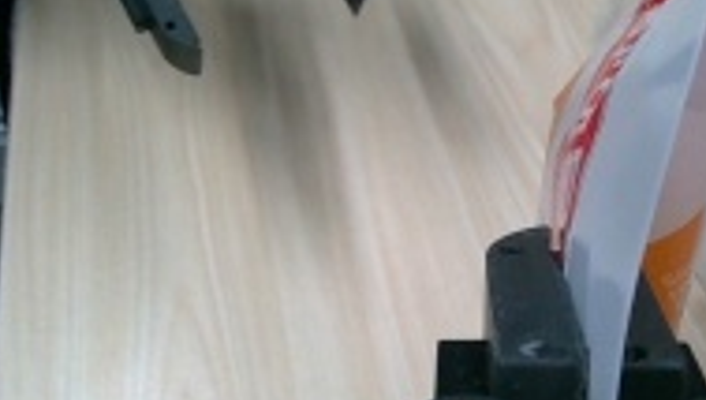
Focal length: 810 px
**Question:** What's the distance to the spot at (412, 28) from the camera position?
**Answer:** 41.3 centimeters from the camera.

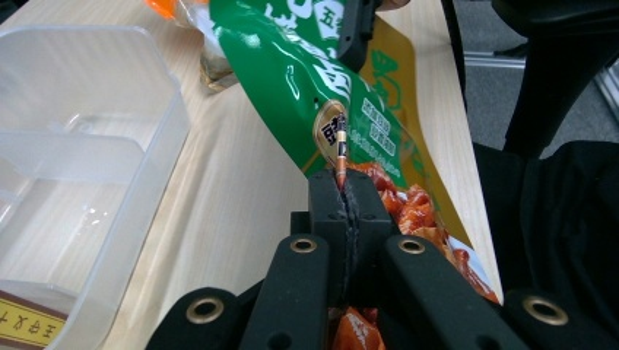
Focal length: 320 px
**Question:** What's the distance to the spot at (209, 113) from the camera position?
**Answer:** 32.2 centimeters from the camera.

